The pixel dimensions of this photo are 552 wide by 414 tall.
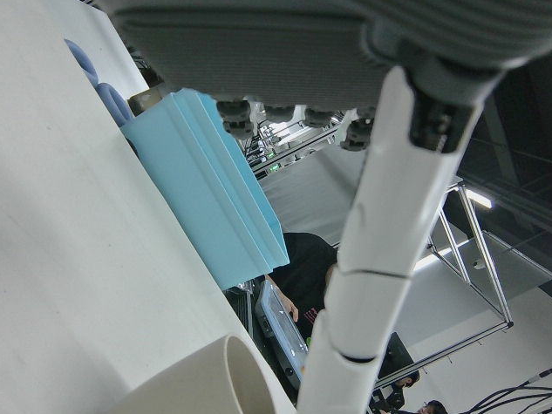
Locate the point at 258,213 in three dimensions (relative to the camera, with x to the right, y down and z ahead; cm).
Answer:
(-2.7, 1.0, 63.2)

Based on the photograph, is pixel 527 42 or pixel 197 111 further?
pixel 197 111

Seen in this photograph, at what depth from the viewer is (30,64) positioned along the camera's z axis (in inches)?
16.47

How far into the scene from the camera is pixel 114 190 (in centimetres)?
46.6

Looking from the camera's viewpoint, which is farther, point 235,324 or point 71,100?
point 235,324

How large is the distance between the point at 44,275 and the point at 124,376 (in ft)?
0.334

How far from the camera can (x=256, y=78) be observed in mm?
86

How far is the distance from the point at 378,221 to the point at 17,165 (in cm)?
33.3

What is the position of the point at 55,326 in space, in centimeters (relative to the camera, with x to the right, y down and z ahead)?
(-15.2, 8.2, 27.8)

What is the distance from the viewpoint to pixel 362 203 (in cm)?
8.3

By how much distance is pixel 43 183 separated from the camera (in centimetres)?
34.2

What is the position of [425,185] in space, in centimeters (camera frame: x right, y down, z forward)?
(2.8, -0.4, 7.6)

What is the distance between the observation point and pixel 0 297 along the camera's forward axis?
24.6 centimetres

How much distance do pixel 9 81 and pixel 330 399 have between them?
1.325 feet

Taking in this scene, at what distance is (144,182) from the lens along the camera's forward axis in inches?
22.20

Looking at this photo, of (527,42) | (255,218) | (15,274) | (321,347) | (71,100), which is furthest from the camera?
(255,218)

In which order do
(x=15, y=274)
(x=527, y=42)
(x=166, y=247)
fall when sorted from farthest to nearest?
(x=166, y=247) → (x=15, y=274) → (x=527, y=42)

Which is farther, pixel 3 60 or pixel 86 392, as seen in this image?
pixel 3 60

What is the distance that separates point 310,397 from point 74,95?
49.4 cm

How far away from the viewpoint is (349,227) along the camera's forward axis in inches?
3.43

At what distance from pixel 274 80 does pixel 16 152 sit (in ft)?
1.051

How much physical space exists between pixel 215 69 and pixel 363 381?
80 mm

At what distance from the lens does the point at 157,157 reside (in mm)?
602
